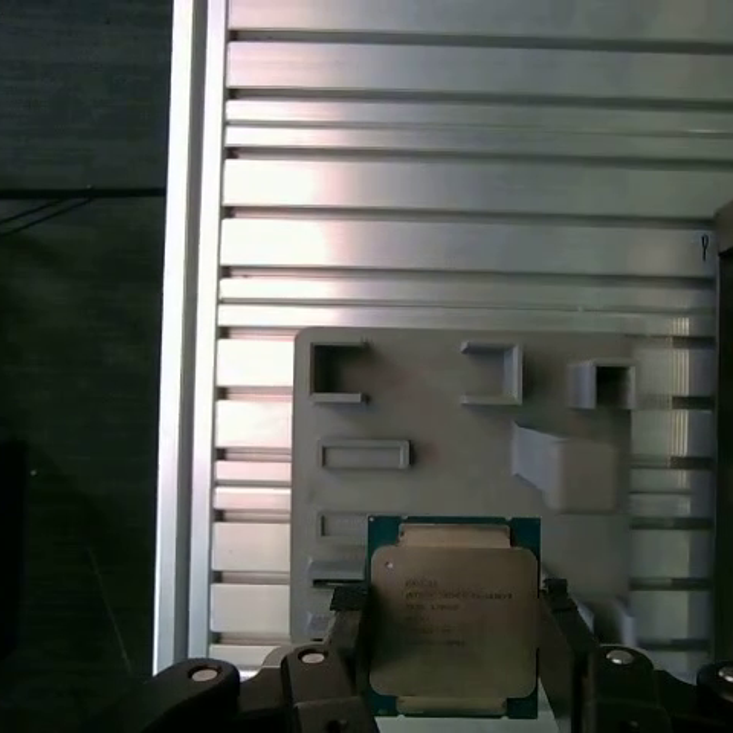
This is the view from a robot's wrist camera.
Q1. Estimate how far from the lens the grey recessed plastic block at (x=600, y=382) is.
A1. In camera coordinates, the grey recessed plastic block at (x=600, y=382) has a depth of 38.3 cm.

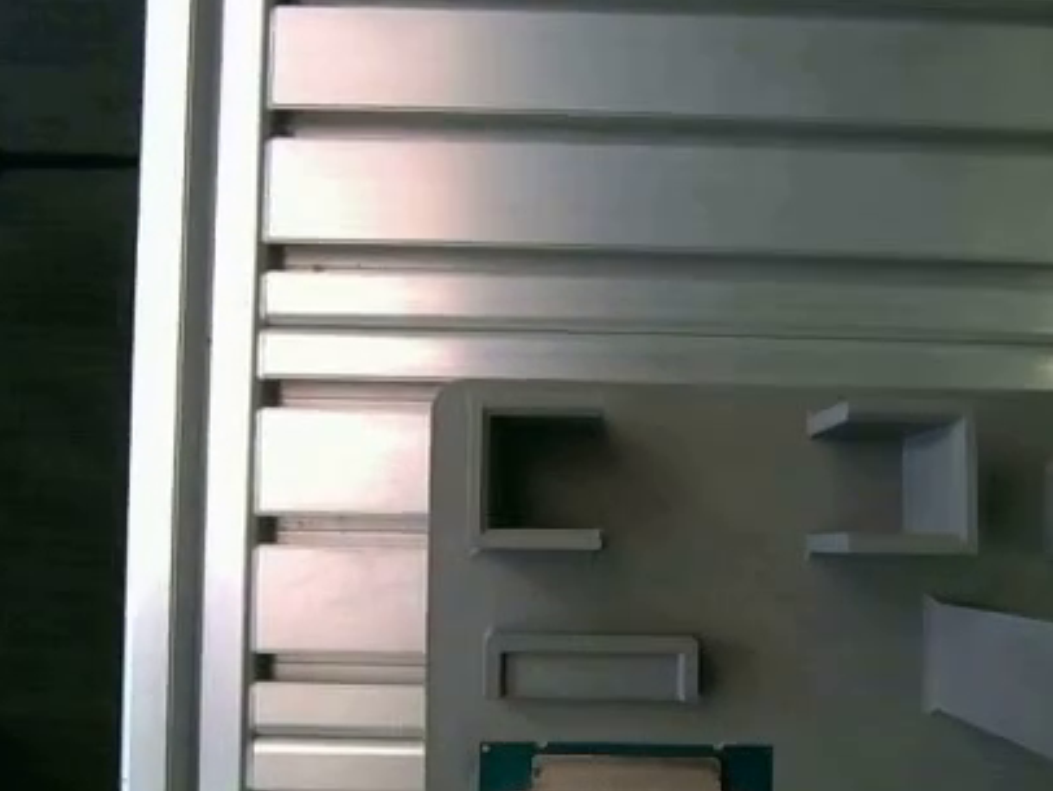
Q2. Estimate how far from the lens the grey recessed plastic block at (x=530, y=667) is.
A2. In camera coordinates, the grey recessed plastic block at (x=530, y=667) has a depth of 28.4 cm.

